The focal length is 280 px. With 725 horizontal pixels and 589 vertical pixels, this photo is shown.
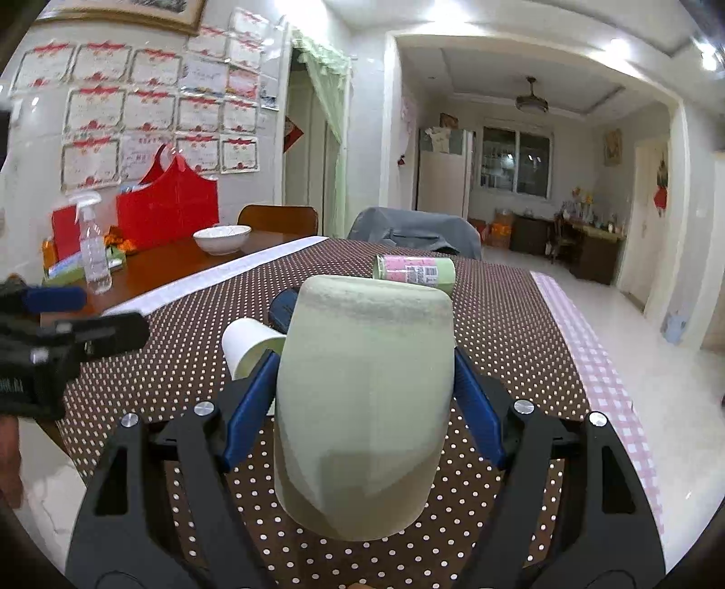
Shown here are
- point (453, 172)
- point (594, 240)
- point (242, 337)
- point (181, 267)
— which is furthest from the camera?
point (453, 172)

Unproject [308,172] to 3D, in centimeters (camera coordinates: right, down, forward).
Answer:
(-52.1, -104.2, 249.0)

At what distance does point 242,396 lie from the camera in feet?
0.26

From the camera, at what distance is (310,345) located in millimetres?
95

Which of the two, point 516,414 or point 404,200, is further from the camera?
point 404,200

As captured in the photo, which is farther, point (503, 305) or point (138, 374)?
point (503, 305)

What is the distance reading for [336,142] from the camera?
7.827ft

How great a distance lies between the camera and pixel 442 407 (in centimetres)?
9.3

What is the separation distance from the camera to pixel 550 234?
3.69 meters

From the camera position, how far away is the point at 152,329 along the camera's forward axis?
0.31 meters

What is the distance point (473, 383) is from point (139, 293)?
573mm

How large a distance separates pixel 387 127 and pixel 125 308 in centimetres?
248.8

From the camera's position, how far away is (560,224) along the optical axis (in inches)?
133.70

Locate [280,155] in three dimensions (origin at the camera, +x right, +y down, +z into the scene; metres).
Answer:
(-0.547, -0.833, 1.653)

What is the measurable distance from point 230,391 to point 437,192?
4.03 metres

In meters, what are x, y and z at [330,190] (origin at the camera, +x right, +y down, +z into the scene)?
(-0.318, -0.869, 2.554)

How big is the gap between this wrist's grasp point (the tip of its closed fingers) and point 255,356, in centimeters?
10.8

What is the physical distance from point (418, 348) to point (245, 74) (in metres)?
1.75

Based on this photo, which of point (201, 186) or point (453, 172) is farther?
point (453, 172)

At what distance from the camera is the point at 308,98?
7.312 ft

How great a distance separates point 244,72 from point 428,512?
71.61 inches

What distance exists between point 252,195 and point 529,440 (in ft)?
5.62

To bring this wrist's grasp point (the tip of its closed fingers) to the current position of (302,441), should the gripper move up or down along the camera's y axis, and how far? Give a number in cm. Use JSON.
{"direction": "down", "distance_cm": 2.0}

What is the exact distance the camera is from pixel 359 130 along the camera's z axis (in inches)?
92.54

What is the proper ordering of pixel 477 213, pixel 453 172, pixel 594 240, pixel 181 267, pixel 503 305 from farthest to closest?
pixel 477 213
pixel 453 172
pixel 594 240
pixel 181 267
pixel 503 305

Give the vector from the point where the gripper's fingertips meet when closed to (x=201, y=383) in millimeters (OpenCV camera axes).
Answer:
(-163, 64, 105)

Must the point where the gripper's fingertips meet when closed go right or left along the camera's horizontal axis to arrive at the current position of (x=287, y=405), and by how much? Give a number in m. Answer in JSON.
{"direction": "left", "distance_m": 0.029}
